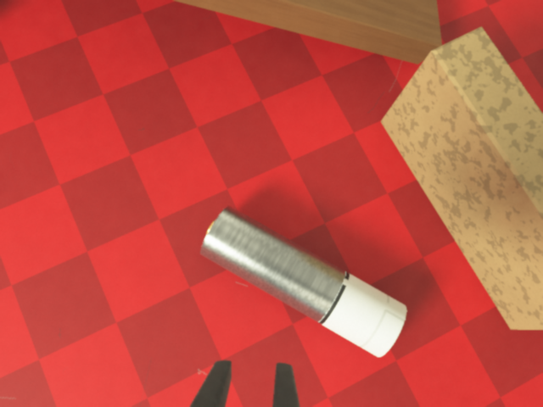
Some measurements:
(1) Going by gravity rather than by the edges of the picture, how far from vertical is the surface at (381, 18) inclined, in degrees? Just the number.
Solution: 69
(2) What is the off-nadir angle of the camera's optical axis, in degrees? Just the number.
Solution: 15
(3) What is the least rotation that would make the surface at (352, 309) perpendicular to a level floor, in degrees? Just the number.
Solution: 80
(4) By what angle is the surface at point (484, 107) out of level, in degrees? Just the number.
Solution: 0
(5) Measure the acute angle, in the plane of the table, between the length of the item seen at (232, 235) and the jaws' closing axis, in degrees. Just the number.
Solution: 27
